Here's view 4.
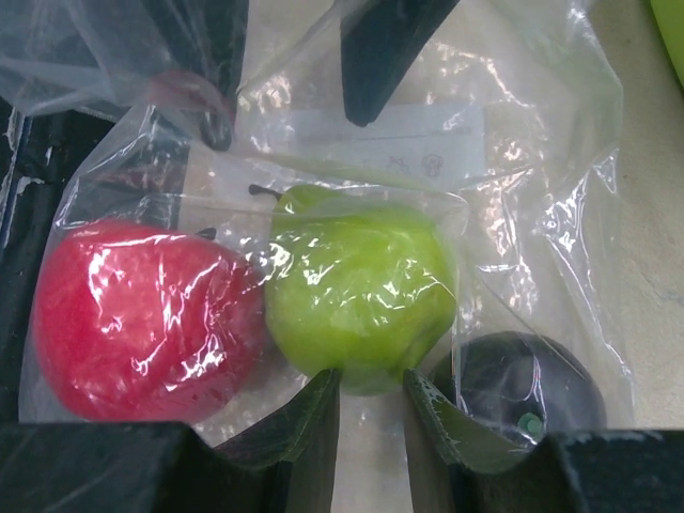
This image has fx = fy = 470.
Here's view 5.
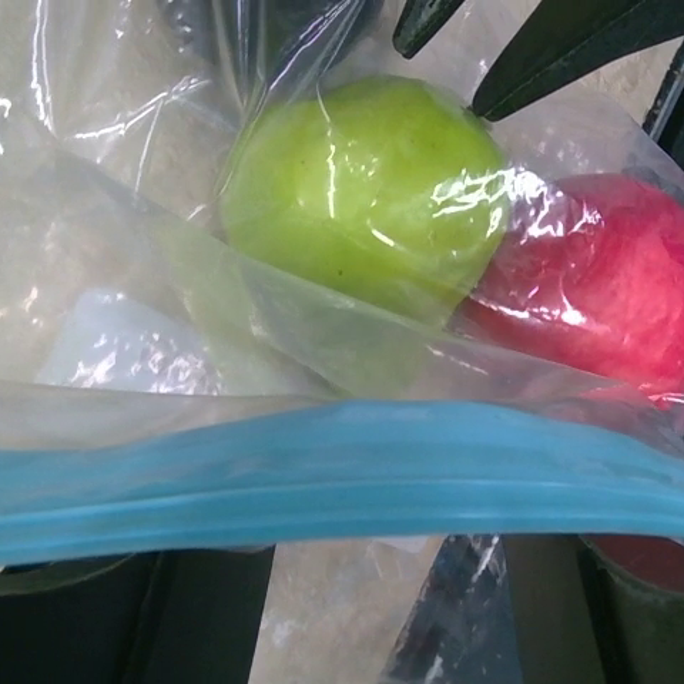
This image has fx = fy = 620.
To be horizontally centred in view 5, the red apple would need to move left.
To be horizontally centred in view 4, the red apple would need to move right.
